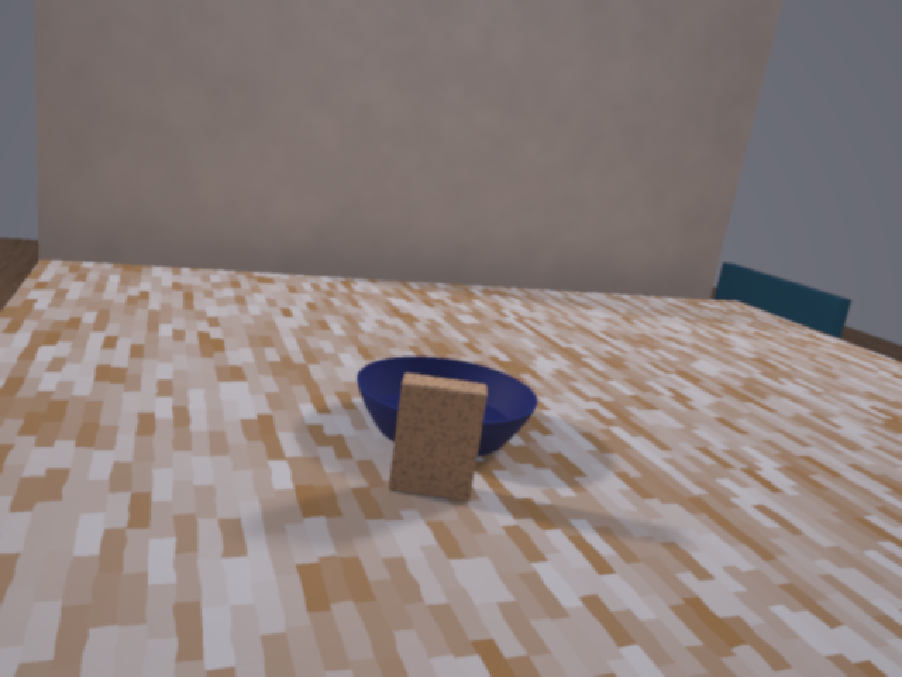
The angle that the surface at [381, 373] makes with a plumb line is 24°.
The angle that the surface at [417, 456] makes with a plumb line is 0°.
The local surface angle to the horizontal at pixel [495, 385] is 64°.
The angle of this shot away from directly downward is 74°.
